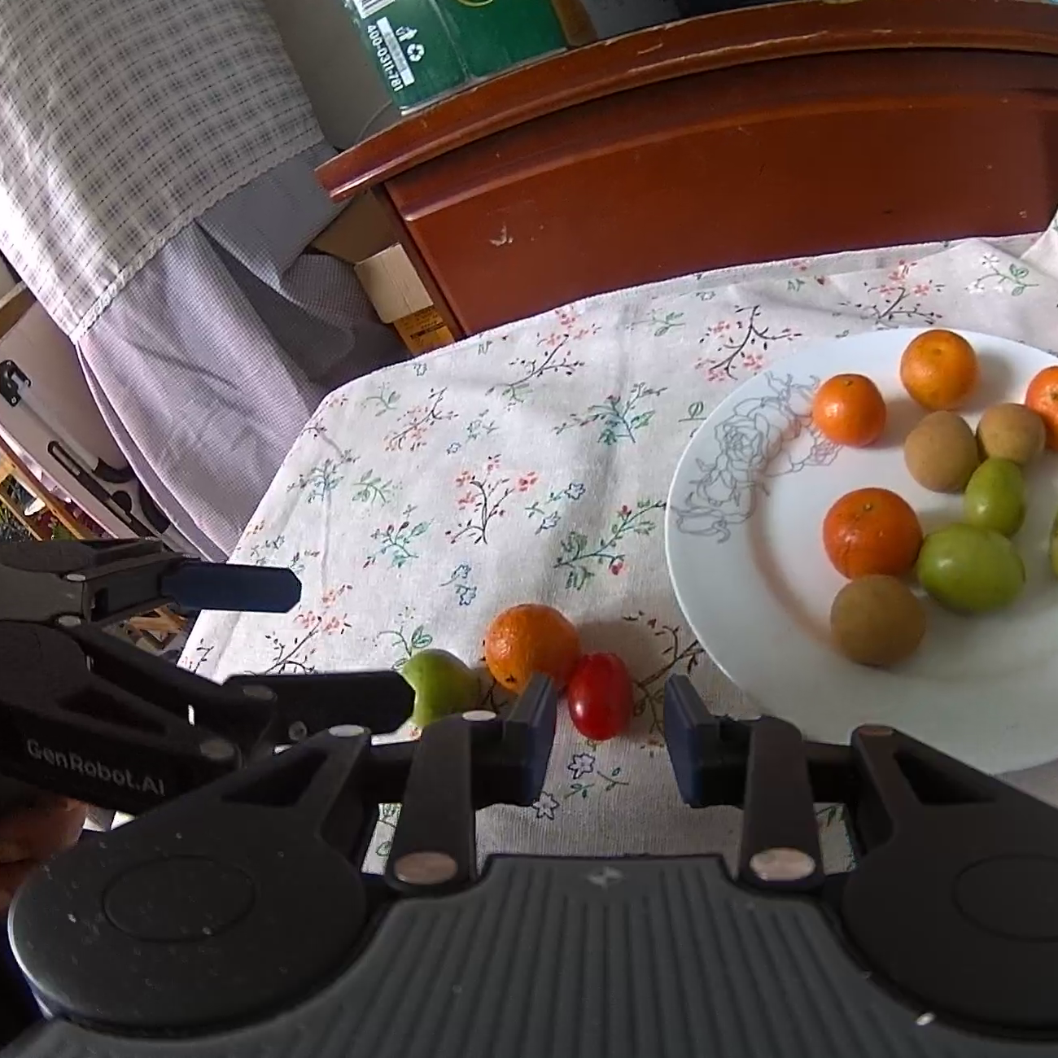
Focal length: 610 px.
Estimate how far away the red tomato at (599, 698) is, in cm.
19.6
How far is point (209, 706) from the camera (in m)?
0.111
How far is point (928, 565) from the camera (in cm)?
16.6
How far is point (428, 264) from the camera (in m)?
0.362
